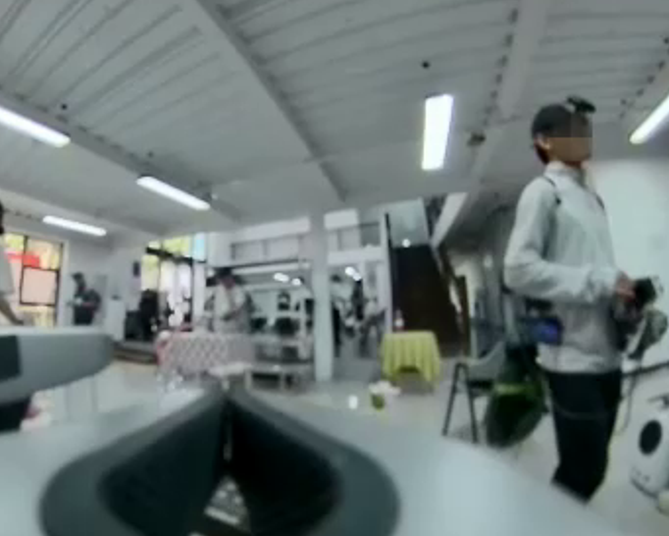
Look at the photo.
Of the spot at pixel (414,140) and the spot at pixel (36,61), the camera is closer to the spot at pixel (36,61).
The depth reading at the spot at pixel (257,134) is 2.83 metres.
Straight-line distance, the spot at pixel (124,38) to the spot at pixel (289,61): 1.23 metres.
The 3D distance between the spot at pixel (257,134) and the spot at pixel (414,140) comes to 1.73 metres.
